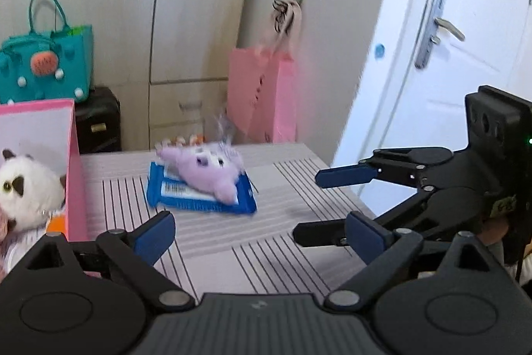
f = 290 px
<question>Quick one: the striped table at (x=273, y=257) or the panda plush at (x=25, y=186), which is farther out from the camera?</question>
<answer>the striped table</answer>
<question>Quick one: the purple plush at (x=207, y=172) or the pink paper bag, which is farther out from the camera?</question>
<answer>the pink paper bag</answer>
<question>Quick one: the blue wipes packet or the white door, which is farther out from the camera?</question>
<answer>the white door</answer>
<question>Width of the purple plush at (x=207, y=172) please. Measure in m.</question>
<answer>0.091 metres</answer>
